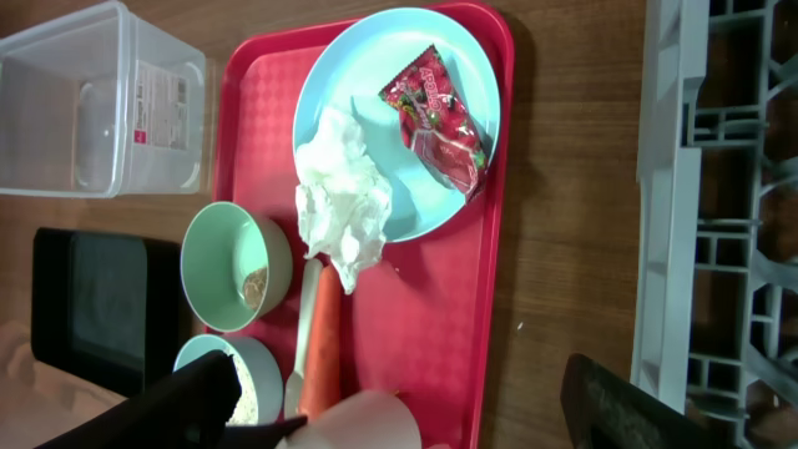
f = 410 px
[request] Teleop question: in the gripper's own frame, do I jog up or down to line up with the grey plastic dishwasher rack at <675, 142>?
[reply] up
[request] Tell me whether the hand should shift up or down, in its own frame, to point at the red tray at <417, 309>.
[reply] down
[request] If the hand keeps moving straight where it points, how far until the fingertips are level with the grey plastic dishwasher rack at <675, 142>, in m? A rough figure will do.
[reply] 0.09 m
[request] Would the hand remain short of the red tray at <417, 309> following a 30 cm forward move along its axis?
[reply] no
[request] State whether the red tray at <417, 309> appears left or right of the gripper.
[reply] right
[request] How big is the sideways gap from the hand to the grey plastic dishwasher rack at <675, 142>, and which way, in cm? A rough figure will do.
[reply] right by 12 cm
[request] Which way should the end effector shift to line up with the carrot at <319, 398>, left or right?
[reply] left
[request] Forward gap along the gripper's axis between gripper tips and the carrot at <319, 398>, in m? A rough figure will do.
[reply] 0.17 m
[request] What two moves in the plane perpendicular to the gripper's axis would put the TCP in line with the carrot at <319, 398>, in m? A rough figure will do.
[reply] left by 0.06 m and down by 0.20 m
